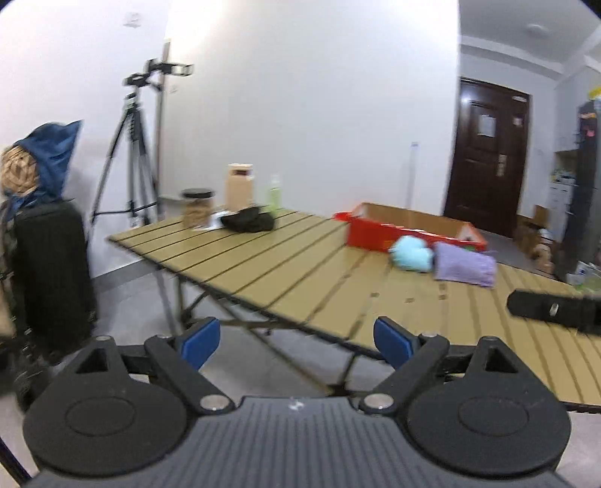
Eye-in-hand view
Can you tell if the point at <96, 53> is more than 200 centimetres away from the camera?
No
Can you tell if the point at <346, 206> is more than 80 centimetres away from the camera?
Yes
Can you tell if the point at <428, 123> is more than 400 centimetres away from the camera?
No
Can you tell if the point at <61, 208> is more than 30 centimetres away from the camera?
Yes
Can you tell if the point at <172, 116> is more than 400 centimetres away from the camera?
No
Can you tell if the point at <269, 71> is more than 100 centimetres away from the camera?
Yes
